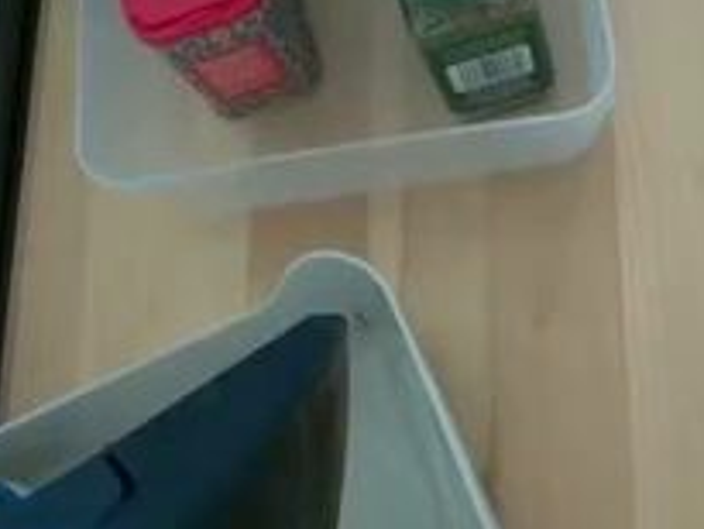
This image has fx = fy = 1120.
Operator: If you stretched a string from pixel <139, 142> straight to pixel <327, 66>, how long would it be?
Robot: 0.082 m
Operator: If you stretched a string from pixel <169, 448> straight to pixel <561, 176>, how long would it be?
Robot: 0.348 m
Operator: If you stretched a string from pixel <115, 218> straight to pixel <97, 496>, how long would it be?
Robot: 0.391 m
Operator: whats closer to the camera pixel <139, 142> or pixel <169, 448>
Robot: pixel <169, 448>
